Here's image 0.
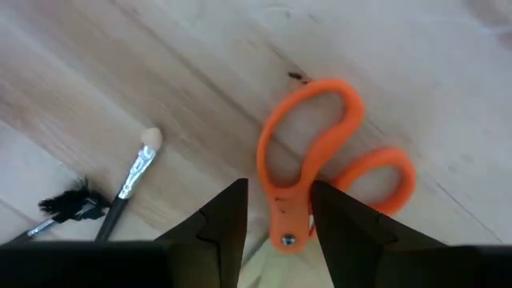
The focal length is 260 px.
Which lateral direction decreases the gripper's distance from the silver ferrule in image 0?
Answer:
left
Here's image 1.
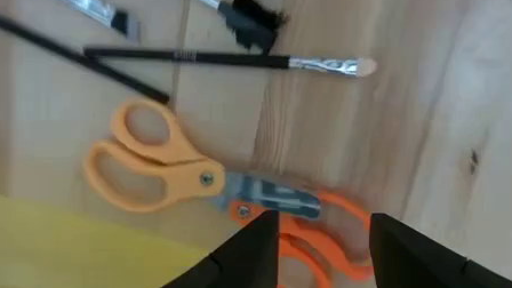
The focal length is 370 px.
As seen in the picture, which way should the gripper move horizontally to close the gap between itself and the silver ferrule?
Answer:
right
